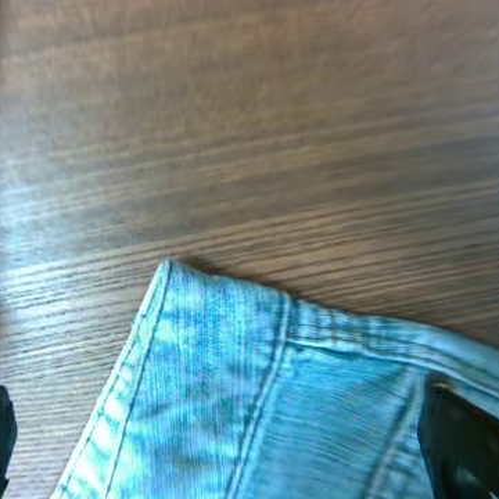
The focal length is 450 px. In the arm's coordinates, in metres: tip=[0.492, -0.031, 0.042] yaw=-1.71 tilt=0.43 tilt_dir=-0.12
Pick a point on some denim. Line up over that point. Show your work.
Denim: at (262, 401)
Spot straight below the gripper: (219, 349)
Offset right in the image ≈ 0.015 m
Offset up in the image ≈ -0.017 m
Image right, in the arm's axes = (cos(yaw), sin(yaw)) = (cos(-1.71), sin(-1.71)) = (-0.139, -0.990)
Image up, in the arm's axes = (-sin(yaw), cos(yaw)) = (0.990, -0.139)
Move = offset right × image right + offset up × image up = 0.015 × (-0.139, -0.990) + (-0.017) × (0.990, -0.139) = (-0.019, -0.012) m
Target = tip + move = (0.492, -0.031) + (-0.019, -0.012) = (0.473, -0.043) m
Length of the move = √((-0.019)² + (-0.012)²) = 0.022 m
Lined up to begin with (within 0.02 m)? 0.022 ≥ 0.02, so no
